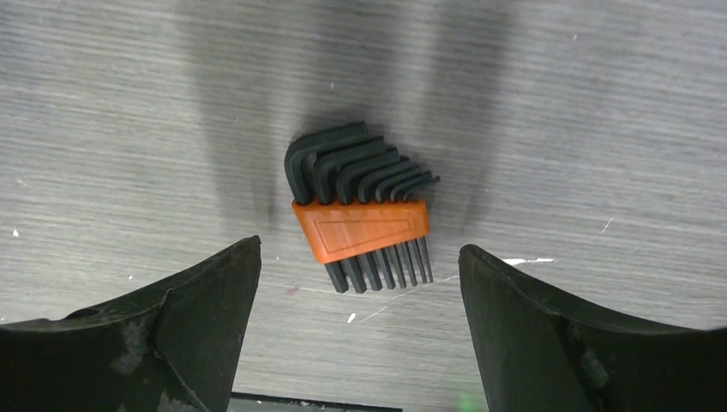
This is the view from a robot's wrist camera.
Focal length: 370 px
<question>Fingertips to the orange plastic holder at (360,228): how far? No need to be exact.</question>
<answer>~0.01 meters.</answer>
